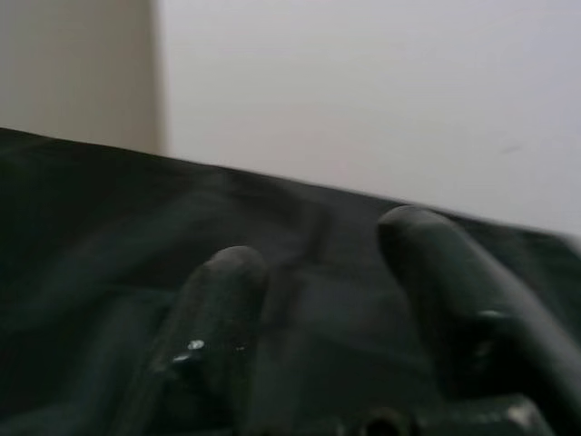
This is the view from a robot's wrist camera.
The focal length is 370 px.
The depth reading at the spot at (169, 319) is 6.8 centimetres.
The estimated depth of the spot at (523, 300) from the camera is 6.5 centimetres.
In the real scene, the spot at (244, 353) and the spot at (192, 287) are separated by 1.7 centimetres, point to point.
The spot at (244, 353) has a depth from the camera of 7.3 centimetres.
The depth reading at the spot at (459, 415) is 5.3 centimetres.
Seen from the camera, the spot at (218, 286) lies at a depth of 7.3 centimetres.
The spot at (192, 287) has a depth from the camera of 7.4 centimetres.
